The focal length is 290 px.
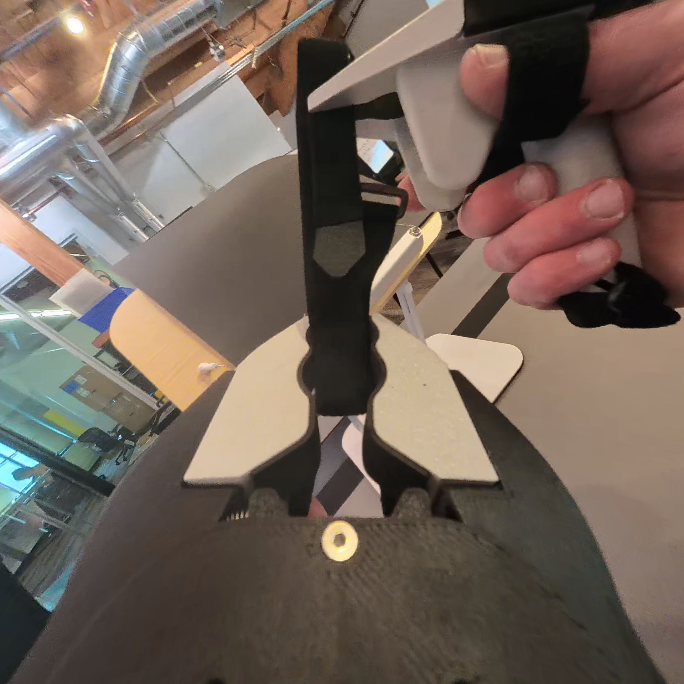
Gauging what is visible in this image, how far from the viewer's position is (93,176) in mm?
2903

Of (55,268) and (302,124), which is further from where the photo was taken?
(55,268)

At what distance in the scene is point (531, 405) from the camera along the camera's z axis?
274 mm

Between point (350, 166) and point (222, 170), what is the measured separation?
4.766 m

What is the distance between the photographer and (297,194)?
0.369 metres

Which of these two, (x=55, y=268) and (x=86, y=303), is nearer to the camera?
(x=86, y=303)

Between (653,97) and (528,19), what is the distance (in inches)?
1.88

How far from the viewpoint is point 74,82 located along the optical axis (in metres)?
2.774

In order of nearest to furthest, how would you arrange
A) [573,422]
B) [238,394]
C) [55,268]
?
[238,394] → [573,422] → [55,268]

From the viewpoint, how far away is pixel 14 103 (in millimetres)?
2431

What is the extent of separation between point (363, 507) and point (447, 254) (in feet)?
8.173

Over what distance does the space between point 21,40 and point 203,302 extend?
120.89 inches

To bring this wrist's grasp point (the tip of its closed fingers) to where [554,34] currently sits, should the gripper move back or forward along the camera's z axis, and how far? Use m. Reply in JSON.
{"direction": "back", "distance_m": 0.055}

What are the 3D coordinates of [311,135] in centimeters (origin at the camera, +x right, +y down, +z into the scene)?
(-1.3, -8.9, 12.4)

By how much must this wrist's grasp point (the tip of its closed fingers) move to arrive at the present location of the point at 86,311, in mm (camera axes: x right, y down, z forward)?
(-1092, -118, 1081)

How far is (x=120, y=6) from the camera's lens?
9.001ft

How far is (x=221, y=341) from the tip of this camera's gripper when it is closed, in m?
0.171

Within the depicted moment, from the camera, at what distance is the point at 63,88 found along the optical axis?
274.7cm

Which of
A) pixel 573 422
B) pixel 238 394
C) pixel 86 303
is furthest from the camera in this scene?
pixel 86 303

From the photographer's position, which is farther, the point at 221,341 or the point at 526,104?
the point at 221,341

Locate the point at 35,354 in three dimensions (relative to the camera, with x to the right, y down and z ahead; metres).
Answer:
(-4.205, 0.168, 3.931)

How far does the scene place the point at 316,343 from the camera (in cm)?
10.8

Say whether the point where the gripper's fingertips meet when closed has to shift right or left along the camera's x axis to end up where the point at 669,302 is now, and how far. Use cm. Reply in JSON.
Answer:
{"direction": "right", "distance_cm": 13.0}

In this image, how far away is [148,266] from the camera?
34.9 centimetres

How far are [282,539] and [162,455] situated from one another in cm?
3.7

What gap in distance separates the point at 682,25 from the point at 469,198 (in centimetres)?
6.8

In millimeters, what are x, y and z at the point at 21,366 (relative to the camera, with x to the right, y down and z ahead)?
(-4387, 339, 3928)
